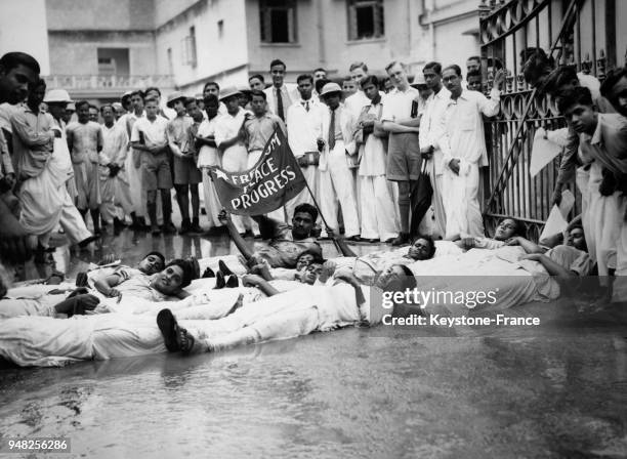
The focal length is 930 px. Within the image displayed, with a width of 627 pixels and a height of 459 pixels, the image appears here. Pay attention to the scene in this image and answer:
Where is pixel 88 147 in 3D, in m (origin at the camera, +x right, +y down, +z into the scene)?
(-3.67, -1.35, 15.18)

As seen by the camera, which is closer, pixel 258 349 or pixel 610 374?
pixel 610 374

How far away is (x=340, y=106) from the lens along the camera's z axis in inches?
502

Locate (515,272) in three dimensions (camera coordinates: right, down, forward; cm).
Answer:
(166, 35, 763)

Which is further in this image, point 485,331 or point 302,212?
point 302,212

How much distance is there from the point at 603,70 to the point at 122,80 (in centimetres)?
3692

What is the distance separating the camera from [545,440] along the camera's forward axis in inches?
163

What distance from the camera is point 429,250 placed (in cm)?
841

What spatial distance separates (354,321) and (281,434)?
8.94ft

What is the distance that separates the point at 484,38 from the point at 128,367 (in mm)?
6006

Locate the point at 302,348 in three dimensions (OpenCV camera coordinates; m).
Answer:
(-0.07, 0.81, 6.32)

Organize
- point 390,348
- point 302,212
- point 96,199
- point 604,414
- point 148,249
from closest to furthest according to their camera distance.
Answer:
point 604,414
point 390,348
point 302,212
point 148,249
point 96,199

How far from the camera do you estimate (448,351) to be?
234 inches

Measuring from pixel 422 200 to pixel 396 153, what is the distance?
0.82 m

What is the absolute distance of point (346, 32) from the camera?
114 feet

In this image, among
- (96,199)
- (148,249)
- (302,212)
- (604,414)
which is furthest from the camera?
(96,199)

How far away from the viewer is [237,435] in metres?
4.39

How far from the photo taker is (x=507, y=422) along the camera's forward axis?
14.4ft

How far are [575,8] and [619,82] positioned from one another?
4.58 feet

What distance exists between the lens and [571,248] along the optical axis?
7.87 metres

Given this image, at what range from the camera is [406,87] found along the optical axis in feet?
38.4

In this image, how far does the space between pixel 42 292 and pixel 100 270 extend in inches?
26.3
